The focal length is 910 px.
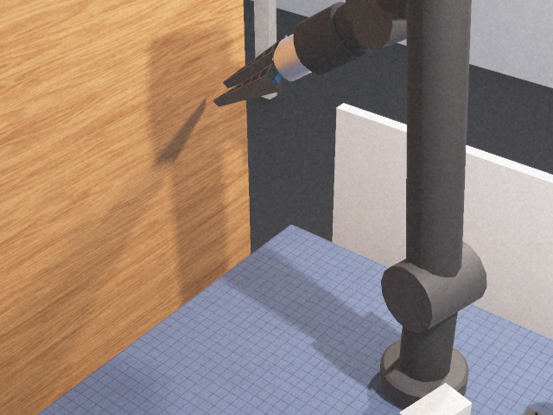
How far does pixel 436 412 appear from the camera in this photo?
104.3 cm

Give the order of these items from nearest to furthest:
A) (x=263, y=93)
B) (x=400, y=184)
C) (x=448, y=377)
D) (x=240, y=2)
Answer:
(x=448, y=377), (x=263, y=93), (x=240, y=2), (x=400, y=184)

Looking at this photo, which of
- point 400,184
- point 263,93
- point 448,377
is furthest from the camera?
point 400,184

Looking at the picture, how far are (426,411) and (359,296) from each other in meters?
0.293

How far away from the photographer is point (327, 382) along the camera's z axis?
3.837 ft

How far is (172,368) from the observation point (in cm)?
119.3

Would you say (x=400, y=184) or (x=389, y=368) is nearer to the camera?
(x=389, y=368)

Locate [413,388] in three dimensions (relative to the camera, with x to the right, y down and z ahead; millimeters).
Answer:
(167, 221, 1111)

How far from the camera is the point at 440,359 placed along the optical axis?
1.102 m

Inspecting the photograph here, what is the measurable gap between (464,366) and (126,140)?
532mm

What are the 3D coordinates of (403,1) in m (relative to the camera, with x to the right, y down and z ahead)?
(0.142, -0.231, 1.020)

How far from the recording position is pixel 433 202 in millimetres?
985

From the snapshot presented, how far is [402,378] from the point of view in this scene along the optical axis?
1.126 m

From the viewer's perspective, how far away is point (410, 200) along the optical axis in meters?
1.003

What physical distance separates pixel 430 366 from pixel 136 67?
0.536m

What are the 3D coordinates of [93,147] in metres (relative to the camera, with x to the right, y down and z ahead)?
(-0.238, -0.078, 1.186)

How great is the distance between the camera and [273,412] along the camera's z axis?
44.38 inches

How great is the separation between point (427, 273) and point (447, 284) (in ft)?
0.086

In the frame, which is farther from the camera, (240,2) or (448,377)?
(240,2)

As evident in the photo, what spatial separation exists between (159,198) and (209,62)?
21.0 cm

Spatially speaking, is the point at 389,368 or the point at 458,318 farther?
the point at 458,318

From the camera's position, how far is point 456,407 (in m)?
1.049

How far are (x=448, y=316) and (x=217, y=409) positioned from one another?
309 mm
